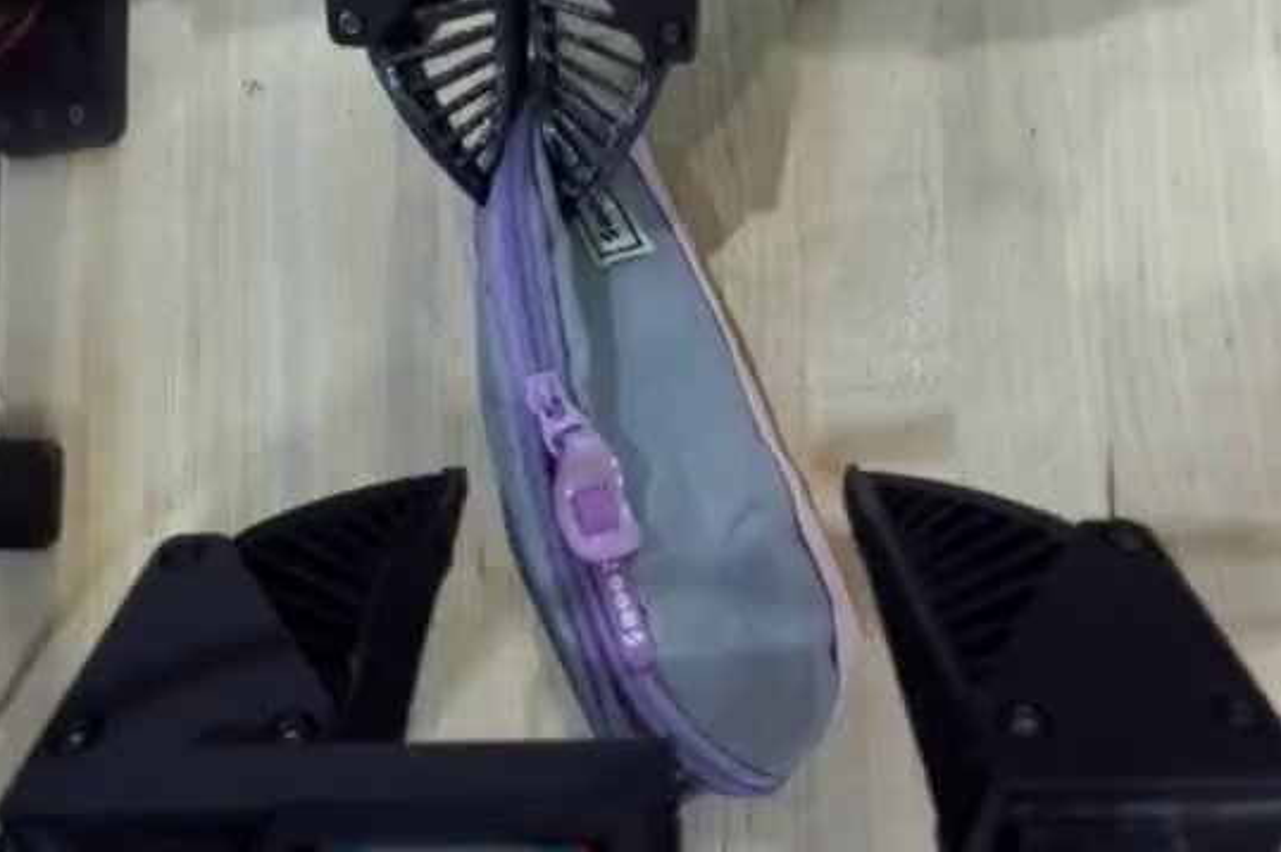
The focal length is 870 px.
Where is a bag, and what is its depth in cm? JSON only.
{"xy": [667, 534], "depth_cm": 22.6}
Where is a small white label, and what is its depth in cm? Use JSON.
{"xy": [615, 236], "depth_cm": 25.8}
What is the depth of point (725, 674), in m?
0.216
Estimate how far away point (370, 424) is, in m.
0.338
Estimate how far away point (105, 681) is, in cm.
11.7
